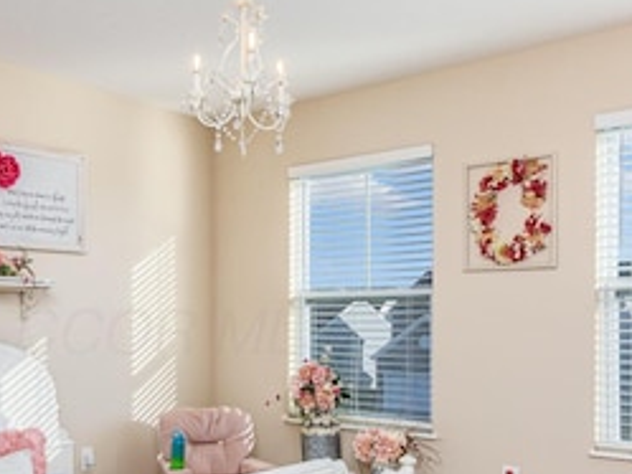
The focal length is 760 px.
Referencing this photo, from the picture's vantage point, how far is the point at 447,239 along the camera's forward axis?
14.6ft

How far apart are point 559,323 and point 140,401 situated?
241 centimetres

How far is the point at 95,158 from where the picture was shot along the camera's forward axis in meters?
4.45

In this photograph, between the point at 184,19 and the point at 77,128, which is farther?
the point at 77,128

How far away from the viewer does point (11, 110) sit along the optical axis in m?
3.98

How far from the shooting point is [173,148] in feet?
16.5

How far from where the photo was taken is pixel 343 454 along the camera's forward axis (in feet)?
15.2

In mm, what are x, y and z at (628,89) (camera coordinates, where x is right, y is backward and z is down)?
(1423, -4006, -663)

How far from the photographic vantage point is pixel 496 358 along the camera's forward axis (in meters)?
4.22

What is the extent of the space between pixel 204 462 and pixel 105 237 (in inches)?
57.8

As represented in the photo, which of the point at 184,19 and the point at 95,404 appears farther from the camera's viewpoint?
the point at 95,404

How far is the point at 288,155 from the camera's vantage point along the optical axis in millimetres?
5067

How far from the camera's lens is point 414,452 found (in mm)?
4325

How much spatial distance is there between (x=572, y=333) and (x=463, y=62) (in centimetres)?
155

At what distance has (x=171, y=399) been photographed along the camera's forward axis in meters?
4.80

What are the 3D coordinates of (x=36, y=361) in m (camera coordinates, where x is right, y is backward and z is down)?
(-1.51, -3.89, 0.67)

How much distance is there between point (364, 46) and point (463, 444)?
217 centimetres

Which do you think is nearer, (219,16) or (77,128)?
(219,16)

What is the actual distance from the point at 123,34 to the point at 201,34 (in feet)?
1.24

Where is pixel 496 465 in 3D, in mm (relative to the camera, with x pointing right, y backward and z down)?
(935, -4134, 1222)

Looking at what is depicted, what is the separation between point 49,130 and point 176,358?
168 cm
